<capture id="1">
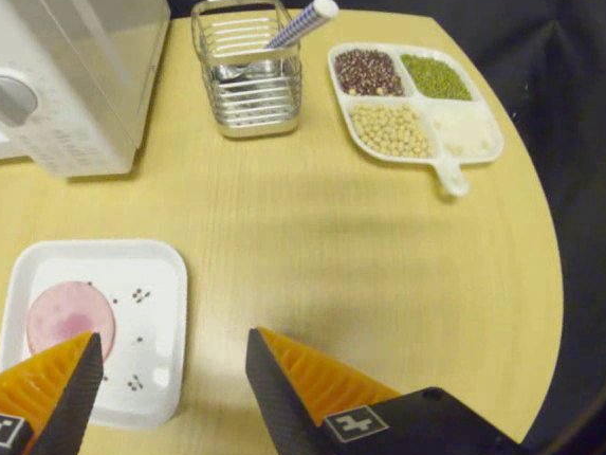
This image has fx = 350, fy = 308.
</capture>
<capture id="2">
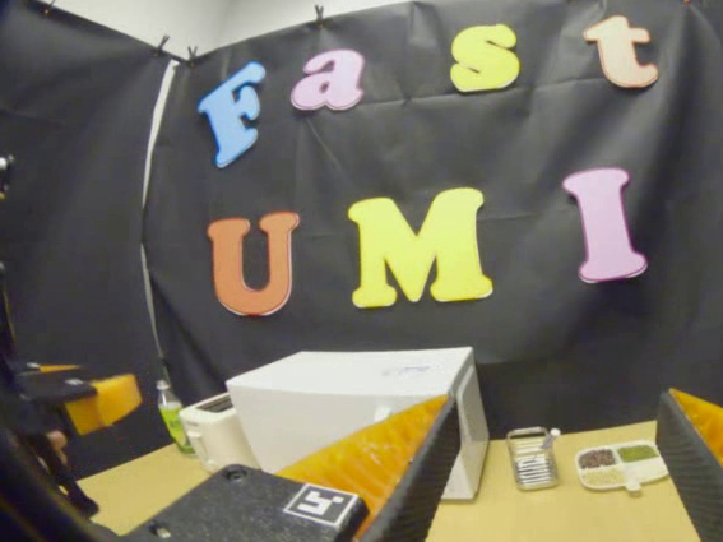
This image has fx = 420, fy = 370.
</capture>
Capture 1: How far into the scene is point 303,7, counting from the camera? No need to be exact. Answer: 19 inches
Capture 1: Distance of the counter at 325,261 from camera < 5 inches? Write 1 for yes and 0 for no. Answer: 0
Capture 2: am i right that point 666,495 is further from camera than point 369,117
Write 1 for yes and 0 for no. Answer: 0
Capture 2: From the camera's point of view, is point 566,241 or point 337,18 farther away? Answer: Point 337,18
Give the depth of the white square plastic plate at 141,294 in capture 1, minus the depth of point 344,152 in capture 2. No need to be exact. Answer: -35 inches
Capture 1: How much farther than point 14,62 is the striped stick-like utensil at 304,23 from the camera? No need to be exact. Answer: 2 inches
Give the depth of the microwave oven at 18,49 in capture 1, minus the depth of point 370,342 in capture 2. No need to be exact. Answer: -37 inches
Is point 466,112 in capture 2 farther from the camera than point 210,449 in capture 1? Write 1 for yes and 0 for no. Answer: 1
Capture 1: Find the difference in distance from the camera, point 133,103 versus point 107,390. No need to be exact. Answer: 2 inches
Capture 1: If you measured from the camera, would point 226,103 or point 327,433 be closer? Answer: Point 327,433
